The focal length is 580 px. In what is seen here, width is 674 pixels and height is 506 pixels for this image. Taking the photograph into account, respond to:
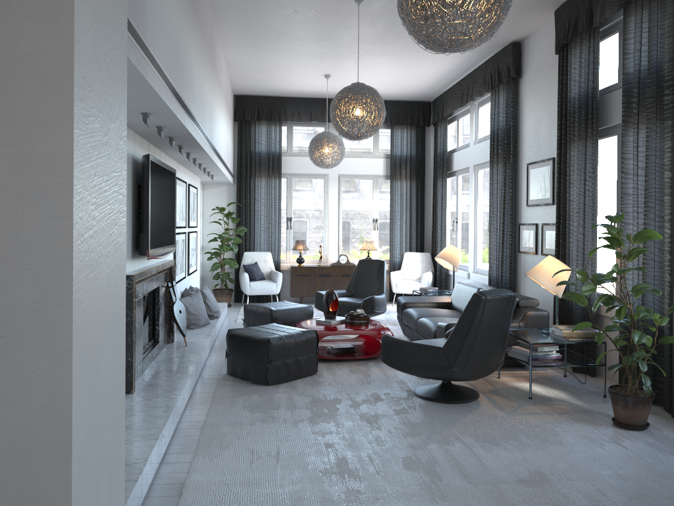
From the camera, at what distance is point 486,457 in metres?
3.13

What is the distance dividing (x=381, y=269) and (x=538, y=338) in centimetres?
307

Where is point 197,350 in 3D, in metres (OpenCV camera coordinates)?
(-1.20, 1.05, 5.05)

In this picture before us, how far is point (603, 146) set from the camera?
500 centimetres

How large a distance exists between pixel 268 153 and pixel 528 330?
5.66 metres

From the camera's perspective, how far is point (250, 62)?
7.40 meters

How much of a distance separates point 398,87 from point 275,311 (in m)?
4.25

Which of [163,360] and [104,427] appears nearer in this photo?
[104,427]

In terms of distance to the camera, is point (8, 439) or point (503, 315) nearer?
point (8, 439)

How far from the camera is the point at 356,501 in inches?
103

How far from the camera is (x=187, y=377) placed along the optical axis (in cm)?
418

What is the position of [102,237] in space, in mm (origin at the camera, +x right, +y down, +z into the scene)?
(-374, 13, 930)

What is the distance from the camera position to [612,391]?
143 inches

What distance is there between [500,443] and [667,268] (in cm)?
172

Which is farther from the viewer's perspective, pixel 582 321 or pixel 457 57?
pixel 457 57

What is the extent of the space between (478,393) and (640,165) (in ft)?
6.70

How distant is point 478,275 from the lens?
7691 millimetres

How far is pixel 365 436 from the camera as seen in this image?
11.3 feet

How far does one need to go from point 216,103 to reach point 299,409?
3.50 metres

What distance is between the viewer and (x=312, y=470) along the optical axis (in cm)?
295

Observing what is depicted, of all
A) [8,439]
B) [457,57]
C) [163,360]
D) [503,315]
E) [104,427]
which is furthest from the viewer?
[457,57]

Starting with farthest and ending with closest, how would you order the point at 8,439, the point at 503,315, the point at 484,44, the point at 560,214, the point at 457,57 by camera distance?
the point at 457,57 > the point at 484,44 > the point at 560,214 > the point at 503,315 > the point at 8,439

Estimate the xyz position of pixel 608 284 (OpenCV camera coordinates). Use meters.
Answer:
(2.28, 0.47, 4.91)
